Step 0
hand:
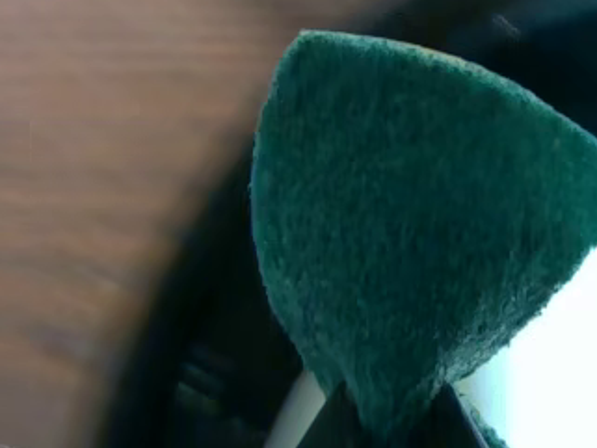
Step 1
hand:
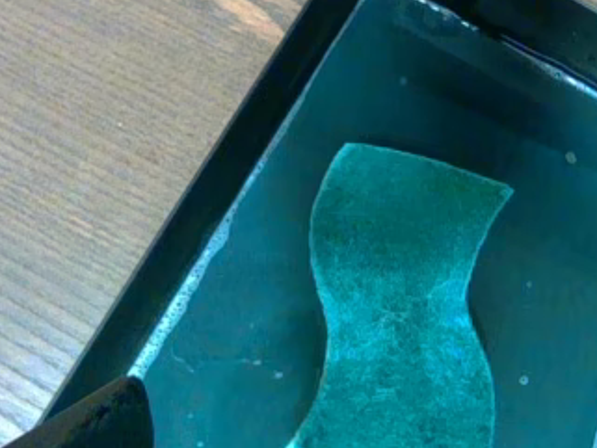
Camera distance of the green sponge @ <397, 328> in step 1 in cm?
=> 20.3 centimeters
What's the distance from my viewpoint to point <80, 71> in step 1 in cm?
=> 25.4 centimeters
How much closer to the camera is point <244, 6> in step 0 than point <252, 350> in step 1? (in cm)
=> 5.1 centimeters
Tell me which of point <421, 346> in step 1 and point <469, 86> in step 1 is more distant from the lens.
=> point <469, 86> in step 1
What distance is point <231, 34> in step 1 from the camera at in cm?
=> 25.7 centimeters
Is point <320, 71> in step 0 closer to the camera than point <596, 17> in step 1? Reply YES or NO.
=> YES
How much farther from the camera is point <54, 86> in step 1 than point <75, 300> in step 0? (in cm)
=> 9.6 centimeters
